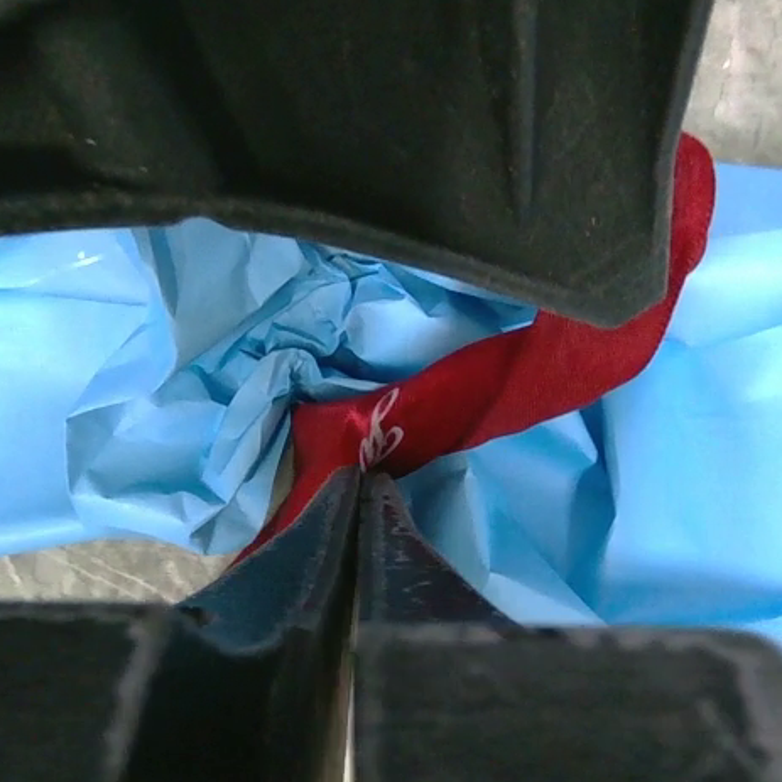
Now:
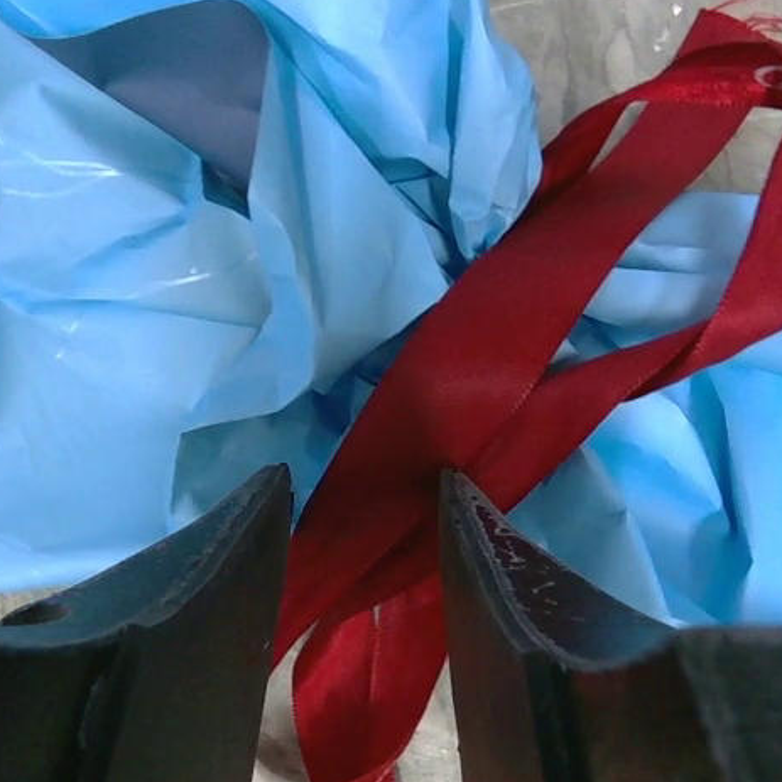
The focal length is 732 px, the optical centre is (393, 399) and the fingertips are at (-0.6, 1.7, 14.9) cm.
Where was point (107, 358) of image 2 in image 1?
[17, 345]
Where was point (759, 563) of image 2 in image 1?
[623, 517]
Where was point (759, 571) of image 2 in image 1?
[622, 525]
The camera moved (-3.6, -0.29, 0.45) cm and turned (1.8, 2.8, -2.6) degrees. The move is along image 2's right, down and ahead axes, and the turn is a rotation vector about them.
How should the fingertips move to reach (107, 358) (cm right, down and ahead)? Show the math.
In image 1: (17, 345)
Lens distortion: small
Without the rotation = (17, 345) rotated by (-1.8, -2.8, 2.6) degrees = (-26, 349)
Shift in x = -26 - 107 = -133 px
Pixels from centre = -26 - 393 = -419 px
Depth = (focal length * move right - pixels from centre * move ahead) / shift = (732 * (-3.6) - (-419) * 0.45) / (-133) = (-2635.2 - (-188.55)) / (-133) = -2446.65 / (-133) = 18.4 cm
Right of the camera = (x - centre x) * depth / focal length = (107 - 393) * 18.4 / 732 = -7.2 cm
Down from the camera = (y - centre y) * depth / focal length = (358 - 399) * 18.4 / 732 = -1.0 cm
Offset = (right, down, depth) - fingertips = (-7.2, -1.0, 18.4) - (-0.6, 1.7, 14.9) = (-6.6, -2.7, 3.5) cm
Between the fingers? no
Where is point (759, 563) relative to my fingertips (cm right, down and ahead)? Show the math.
In image 1: (623, 517)
Lens distortion: small
Without the rotation = (623, 517) rotated by (-1.8, -2.8, 2.6) degrees = (579, 548)
Shift in x = 579 - 759 = -180 px
Pixels from centre = 579 - 393 = 186 px
Depth = (focal length * move right - pixels from centre * move ahead) / shift = (732 * (-3.6) - 186 * 0.45) / (-180) = (-2635.2 - 83.7) / (-180) = -2718.9 / (-180) = 15.1 cm
Right of the camera = (x - centre x) * depth / focal length = (759 - 393) * 15.1 / 732 = 7.5 cm
Down from the camera = (y - centre y) * depth / focal length = (563 - 399) * 15.1 / 732 = 3.4 cm
Offset = (right, down, depth) - fingertips = (7.5, 3.4, 15.1) - (-0.6, 1.7, 14.9) = (8.1, 1.7, 0.2) cm
Between the fingers? no
